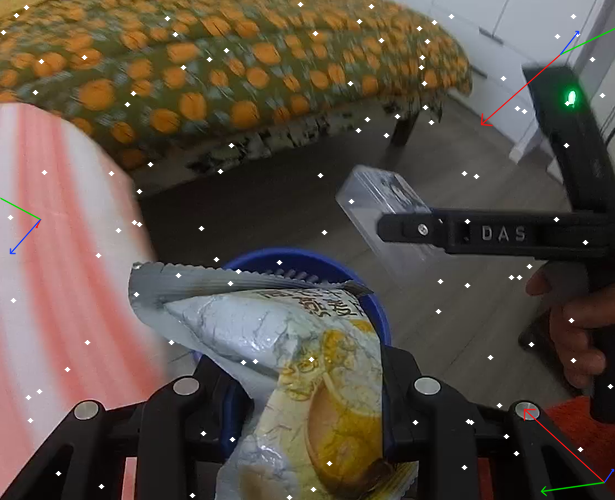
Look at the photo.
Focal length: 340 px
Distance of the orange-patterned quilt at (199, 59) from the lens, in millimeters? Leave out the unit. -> 456
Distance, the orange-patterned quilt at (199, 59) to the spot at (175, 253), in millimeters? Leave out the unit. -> 431
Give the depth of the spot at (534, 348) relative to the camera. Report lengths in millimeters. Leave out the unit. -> 764
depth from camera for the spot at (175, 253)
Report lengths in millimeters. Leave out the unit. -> 731
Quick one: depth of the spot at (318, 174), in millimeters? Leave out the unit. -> 1006
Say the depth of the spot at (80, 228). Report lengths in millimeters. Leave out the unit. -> 184
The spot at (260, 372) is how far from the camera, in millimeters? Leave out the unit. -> 84
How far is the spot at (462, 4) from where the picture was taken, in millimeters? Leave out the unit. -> 1258
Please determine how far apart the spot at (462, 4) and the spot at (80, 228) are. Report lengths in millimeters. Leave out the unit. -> 1881
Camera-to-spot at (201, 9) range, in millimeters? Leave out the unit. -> 517
